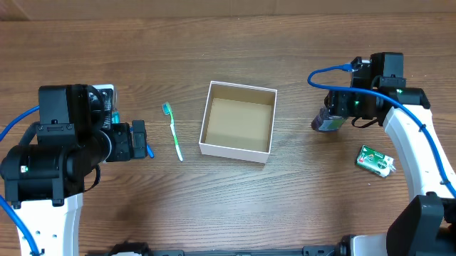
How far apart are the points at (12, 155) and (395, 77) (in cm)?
62.8
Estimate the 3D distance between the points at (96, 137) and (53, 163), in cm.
12.7
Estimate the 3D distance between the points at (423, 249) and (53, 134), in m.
0.509
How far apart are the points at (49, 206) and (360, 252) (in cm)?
56.1
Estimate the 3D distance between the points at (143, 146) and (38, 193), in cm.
21.5
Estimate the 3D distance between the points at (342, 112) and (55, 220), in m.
0.604
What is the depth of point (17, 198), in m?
0.361
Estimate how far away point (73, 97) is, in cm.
43.4
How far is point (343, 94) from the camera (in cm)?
73.5
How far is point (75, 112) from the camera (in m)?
0.436
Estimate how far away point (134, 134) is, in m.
0.561
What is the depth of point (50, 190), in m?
0.363
